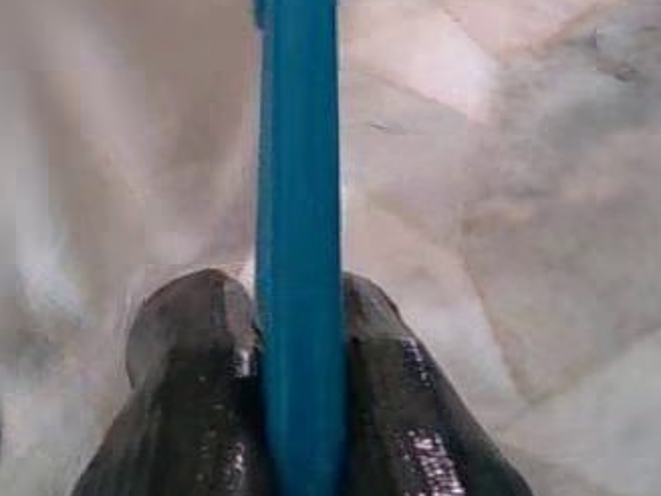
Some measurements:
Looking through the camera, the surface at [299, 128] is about 74 millimeters away.
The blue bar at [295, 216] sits 71 millimeters from the camera.
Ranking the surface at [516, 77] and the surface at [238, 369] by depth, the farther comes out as the surface at [516, 77].
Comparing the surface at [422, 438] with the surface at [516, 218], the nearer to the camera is the surface at [422, 438].
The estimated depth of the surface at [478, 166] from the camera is 804 millimeters.
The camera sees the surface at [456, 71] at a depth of 847 millimeters.
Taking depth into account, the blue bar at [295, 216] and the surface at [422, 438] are 21 millimeters apart.
